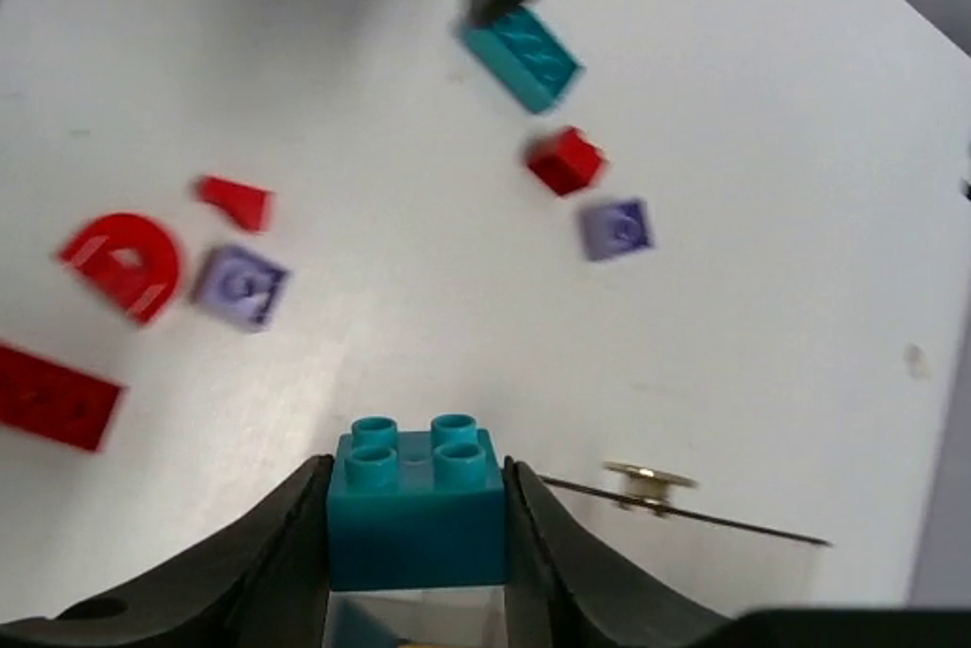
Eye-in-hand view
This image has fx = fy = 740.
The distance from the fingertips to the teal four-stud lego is 2.2 cm.
